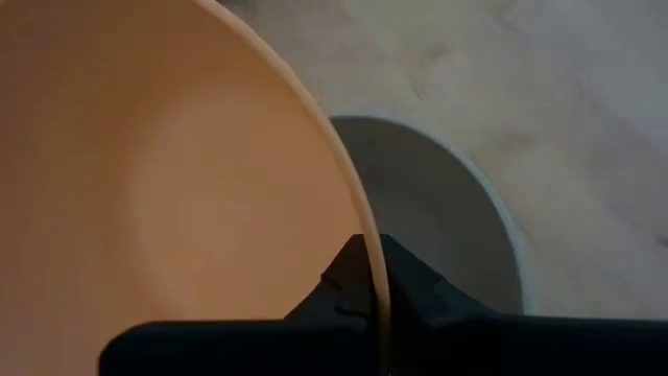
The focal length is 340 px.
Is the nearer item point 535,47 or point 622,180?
point 622,180

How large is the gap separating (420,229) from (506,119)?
0.337ft

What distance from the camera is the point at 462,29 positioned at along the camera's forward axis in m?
0.266

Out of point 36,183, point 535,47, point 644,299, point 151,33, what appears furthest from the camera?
point 535,47

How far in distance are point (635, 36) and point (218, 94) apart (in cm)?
26.2

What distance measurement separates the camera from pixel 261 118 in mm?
123

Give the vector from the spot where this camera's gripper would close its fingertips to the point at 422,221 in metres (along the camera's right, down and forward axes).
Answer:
(0.040, 0.001, 0.090)

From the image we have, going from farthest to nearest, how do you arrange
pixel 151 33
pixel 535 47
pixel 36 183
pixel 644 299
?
pixel 535 47
pixel 644 299
pixel 36 183
pixel 151 33

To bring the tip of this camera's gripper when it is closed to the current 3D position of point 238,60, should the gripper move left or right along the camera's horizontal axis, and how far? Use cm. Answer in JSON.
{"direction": "left", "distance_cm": 4.3}

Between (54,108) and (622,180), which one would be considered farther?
(622,180)

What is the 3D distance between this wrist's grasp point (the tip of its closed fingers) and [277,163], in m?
0.047

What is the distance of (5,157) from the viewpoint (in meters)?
0.130

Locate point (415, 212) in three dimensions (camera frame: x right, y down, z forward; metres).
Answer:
(0.047, 0.014, 0.200)

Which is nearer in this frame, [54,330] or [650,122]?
[54,330]

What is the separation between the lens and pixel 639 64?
0.695 feet

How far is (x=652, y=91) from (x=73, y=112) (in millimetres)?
307

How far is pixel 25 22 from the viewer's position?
109mm

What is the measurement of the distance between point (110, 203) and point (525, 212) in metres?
0.228

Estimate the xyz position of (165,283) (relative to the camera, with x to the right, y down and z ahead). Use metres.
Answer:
(-0.080, 0.045, 0.158)

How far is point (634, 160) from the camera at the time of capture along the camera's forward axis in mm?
197

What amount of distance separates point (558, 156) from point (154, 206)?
233 millimetres

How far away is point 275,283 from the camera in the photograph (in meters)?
0.139

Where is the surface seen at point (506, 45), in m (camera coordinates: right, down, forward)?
(0.126, -0.106, 0.248)

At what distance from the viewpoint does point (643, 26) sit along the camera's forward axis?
8.57 inches

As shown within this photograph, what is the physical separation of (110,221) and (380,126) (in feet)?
0.440

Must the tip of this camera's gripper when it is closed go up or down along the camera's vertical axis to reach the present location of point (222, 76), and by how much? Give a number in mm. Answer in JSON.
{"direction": "up", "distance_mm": 58}

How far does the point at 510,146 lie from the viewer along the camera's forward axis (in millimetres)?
225
